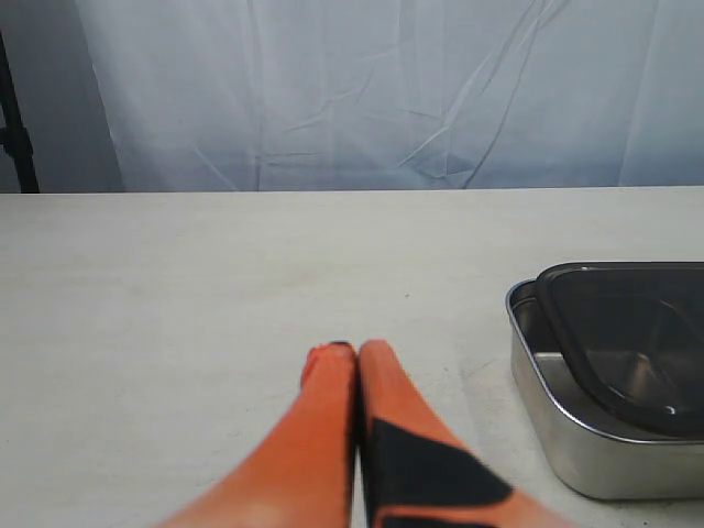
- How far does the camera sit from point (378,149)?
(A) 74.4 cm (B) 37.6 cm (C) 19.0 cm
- (A) 74.4 cm
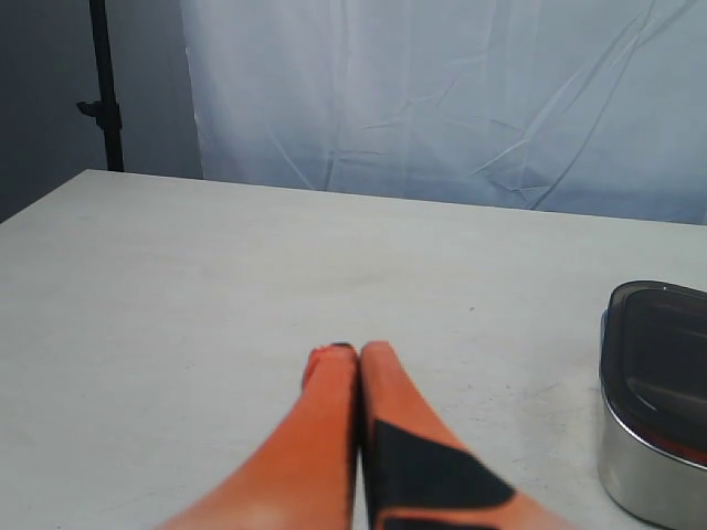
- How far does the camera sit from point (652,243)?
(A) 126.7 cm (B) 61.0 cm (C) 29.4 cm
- (B) 61.0 cm
